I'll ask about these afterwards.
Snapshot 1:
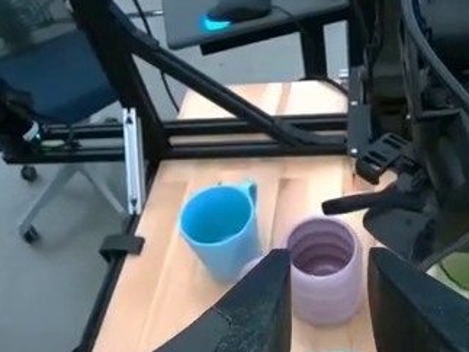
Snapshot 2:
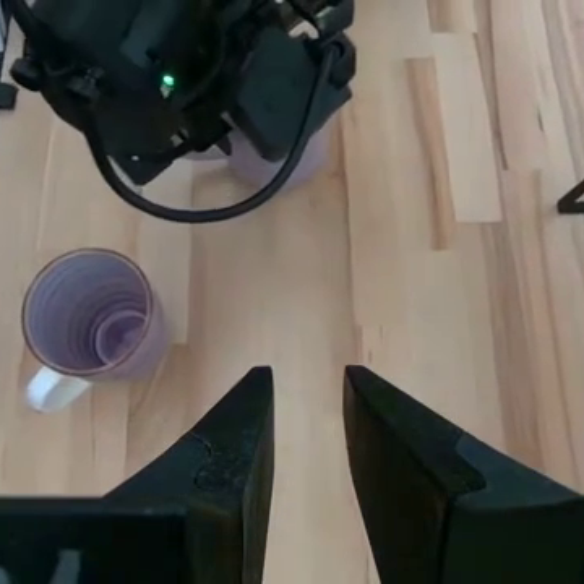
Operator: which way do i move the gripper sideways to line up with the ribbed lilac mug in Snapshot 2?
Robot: left
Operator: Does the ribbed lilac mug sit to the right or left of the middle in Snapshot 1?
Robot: right
